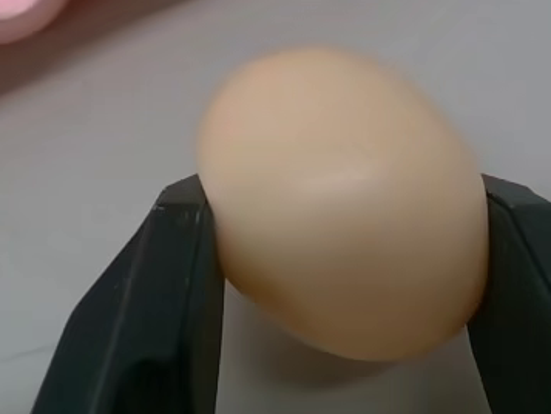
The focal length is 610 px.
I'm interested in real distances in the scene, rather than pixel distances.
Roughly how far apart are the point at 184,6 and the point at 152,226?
79 mm

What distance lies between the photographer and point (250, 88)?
3.48 inches

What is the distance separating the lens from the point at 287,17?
0.136 metres

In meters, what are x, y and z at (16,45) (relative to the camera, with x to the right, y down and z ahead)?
(-0.060, -0.037, 0.138)

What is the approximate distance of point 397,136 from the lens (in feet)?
0.261

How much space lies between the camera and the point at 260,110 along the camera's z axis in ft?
0.276

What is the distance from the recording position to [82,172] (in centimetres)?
11.8

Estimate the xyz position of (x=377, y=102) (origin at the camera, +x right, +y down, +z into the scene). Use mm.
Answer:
(14, -14, 83)

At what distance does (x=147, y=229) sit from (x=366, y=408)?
0.040 metres

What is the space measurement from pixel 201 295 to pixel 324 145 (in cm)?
2.5

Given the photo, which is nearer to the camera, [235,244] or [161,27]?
[235,244]

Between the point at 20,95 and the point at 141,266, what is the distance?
0.250 feet

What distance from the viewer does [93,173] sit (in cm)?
11.7

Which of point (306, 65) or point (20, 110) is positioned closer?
point (306, 65)

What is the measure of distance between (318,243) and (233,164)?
16mm

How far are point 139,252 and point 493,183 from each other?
5.3cm

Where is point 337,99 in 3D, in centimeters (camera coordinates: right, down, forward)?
(0.8, -1.5, 8.2)

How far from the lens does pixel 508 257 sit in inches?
3.04

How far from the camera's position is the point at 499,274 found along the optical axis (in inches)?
3.13

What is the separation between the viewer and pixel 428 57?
0.127m

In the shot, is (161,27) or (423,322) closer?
(423,322)
